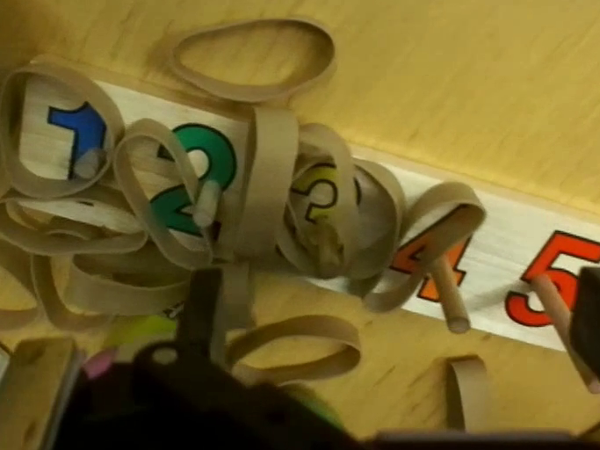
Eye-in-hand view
Prompt: Which one is farther, camera-wise: point (316, 298) or point (213, 154)?
Response: point (316, 298)

Prompt: Calculate the distance from the numbered board at (489, 276) to point (228, 151). In centimeters, please. Leave out the unit.
Response: 10.7

Prompt: Depth of the numbered board at (489, 276) from the viewer in centimeters? Leave out the unit.
Response: 24.2

Prompt: Give the depth of point (118, 410) relative to the camera. In centimeters, please. Leave out the unit.
Response: 10.9

Prompt: What distance is there between point (316, 298) and point (118, 410) in centimeters? Leave out the unit.
Response: 15.4

Prompt: how far apart point (574, 152) and point (213, 154)
In centimeters, please. Leave out the unit.
Response: 12.5

Prompt: How far is point (512, 77) from point (563, 261) in centimeters? Leave out the unit.
Response: 7.1

Prompt: Estimate depth: point (228, 151). In centimeters, please. Leave out the unit.
Response: 21.7

